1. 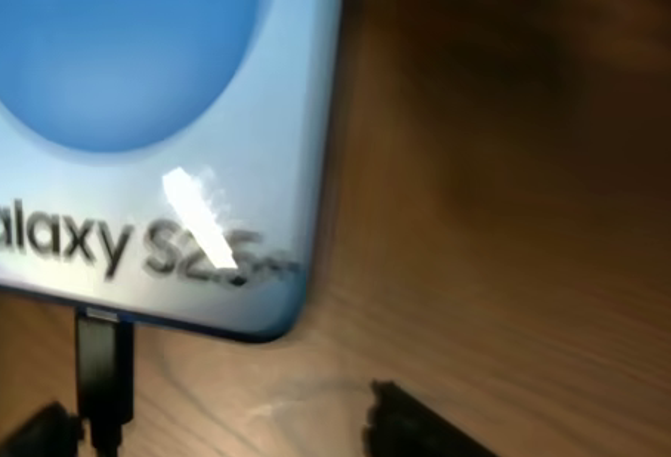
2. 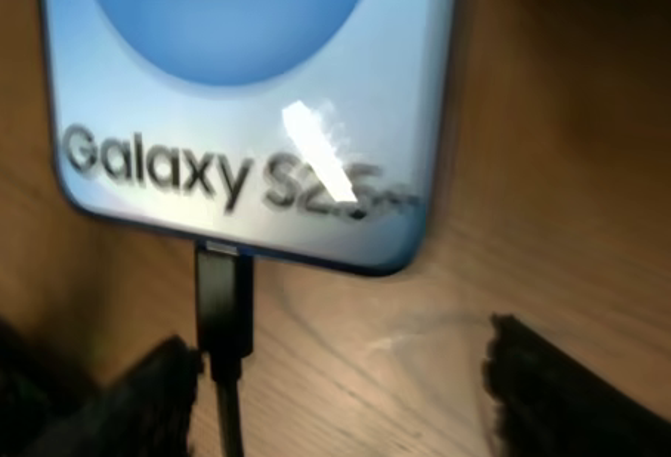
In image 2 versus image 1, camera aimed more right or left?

Left.

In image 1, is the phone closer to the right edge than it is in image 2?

No.

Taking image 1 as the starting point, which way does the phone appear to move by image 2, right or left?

Right.

